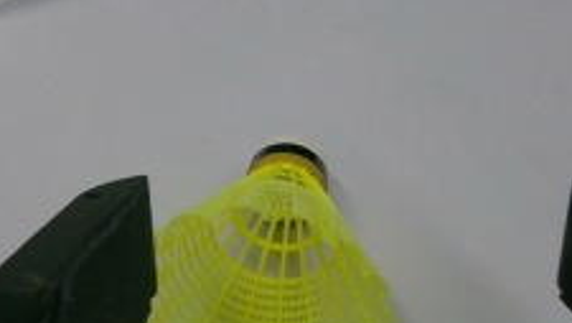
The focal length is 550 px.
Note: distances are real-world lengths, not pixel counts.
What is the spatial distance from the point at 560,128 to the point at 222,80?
0.144 metres

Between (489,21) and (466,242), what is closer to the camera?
(466,242)

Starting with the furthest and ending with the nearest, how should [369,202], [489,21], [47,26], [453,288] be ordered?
1. [489,21]
2. [47,26]
3. [369,202]
4. [453,288]

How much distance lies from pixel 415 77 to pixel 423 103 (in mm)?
16

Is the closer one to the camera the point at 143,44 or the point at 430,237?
the point at 430,237

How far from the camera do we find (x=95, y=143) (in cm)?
20.5

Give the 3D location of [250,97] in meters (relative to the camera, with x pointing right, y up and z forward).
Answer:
(-0.014, 0.026, 0.228)

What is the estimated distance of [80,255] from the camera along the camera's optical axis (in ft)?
0.229

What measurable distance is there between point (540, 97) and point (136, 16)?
0.186 metres

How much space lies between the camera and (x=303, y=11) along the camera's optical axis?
0.890 feet

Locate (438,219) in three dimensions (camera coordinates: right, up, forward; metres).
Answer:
(0.054, -0.021, 0.193)

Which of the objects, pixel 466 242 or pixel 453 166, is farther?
pixel 453 166

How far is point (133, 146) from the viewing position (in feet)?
0.676

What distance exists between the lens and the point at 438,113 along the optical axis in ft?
0.752

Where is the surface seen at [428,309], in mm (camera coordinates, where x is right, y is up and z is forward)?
(45, -46, 170)

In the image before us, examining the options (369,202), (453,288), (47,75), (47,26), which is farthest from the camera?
(47,26)

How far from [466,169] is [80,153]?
14.4 cm

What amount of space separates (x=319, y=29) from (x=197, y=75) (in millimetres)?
65

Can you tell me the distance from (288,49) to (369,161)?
7.2 cm

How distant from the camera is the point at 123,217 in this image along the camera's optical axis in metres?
0.082

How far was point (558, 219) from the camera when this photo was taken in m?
0.195

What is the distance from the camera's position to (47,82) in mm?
225

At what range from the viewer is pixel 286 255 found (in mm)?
169
